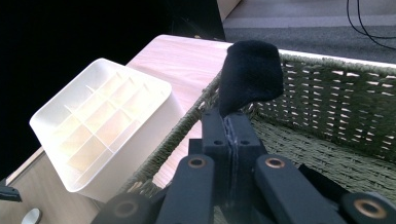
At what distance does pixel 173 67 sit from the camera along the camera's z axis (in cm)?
51.1

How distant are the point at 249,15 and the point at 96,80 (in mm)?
1563

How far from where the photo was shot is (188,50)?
53.0 cm

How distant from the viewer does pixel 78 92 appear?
1.649ft

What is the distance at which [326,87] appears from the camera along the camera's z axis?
214 mm

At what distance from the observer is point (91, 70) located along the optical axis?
510 mm

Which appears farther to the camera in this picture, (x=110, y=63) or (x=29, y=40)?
(x=29, y=40)

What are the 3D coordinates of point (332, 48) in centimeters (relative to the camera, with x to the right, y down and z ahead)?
(74.0, -34.7, 120.3)

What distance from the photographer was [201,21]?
1398 mm

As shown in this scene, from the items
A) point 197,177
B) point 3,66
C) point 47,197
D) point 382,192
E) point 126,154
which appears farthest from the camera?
point 3,66

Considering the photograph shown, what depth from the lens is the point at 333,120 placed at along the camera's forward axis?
0.791 ft

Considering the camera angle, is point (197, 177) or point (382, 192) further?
point (382, 192)

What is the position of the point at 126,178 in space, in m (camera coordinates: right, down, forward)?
(-0.101, 0.094, 0.319)

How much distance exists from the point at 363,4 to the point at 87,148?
5.414 ft

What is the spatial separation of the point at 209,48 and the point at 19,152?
1.199 metres

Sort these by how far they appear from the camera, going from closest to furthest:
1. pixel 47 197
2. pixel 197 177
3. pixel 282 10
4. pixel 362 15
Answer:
pixel 197 177 → pixel 47 197 → pixel 362 15 → pixel 282 10

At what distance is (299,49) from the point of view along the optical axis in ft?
4.273

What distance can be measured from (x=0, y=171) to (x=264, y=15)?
189.1 centimetres

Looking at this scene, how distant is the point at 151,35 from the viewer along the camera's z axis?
1.560 meters

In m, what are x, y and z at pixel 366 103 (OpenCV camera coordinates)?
(0.152, -0.008, 0.197)

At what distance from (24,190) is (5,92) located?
2.803ft

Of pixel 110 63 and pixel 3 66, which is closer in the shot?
pixel 110 63

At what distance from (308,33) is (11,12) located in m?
1.544
